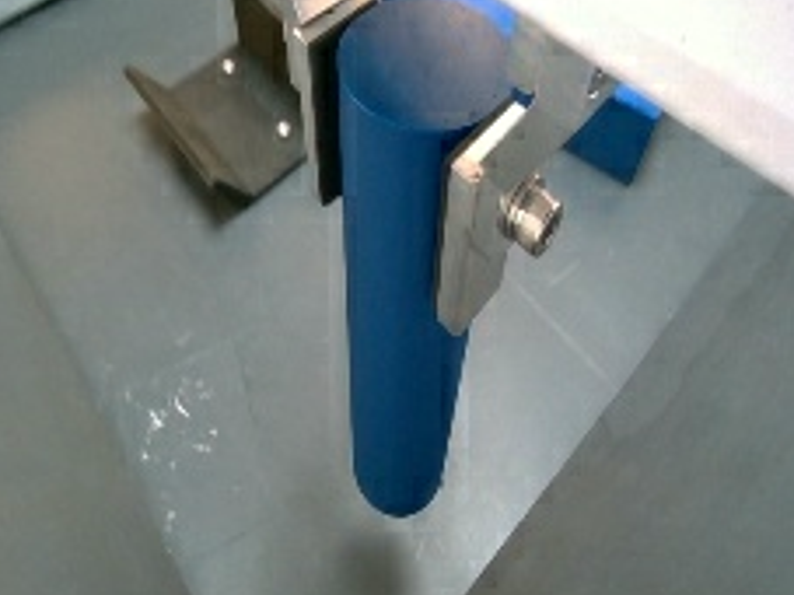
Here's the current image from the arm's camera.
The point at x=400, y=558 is 0 millimeters above the tabletop.
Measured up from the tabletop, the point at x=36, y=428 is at 35 millimeters.
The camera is 301 millimeters above the tabletop.
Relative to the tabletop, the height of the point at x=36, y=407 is 32 millimeters.
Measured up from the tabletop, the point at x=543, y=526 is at 21 millimeters.
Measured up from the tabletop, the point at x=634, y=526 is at 56 millimeters.
